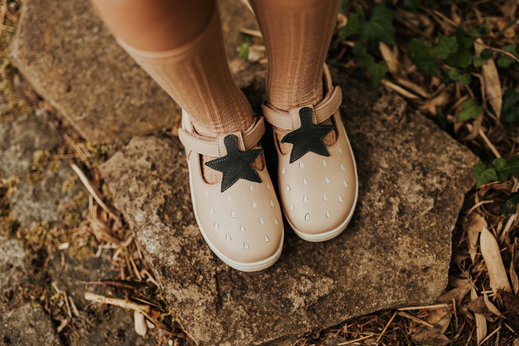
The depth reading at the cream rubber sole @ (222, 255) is 36.6 centimeters.
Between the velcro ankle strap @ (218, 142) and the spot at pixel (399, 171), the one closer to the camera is the velcro ankle strap @ (218, 142).
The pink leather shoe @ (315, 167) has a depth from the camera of 35.8 centimeters.
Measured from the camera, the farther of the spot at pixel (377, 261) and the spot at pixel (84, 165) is the spot at pixel (84, 165).
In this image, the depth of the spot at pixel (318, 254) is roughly 39.1 centimeters.
